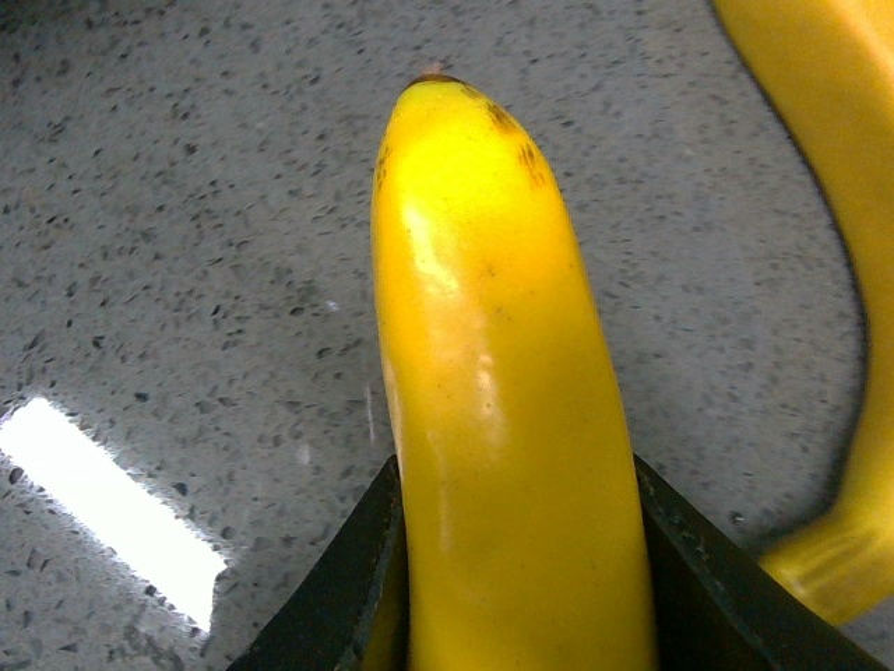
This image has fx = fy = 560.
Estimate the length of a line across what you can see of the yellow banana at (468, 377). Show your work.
Real span ≈ 3.3 cm
Opposite edges: (386, 385), (611, 365)
Span in pixels = √((611 − 386)² + (385 − 365)²) = 226 px
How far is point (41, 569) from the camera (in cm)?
9.6
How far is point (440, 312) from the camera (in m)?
0.07
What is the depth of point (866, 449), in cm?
11.8
